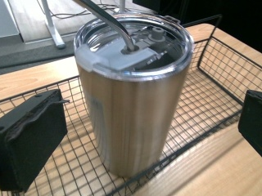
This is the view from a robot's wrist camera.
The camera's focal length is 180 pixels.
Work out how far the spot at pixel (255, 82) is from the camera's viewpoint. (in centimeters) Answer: 35.1 cm
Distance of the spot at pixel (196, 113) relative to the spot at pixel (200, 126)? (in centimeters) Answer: 2.5 cm
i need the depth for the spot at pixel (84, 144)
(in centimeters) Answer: 25.1 cm
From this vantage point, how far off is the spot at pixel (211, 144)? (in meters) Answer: 0.255 m
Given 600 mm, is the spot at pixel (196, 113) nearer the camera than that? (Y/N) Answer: Y
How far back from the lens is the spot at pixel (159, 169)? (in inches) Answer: 8.9 in
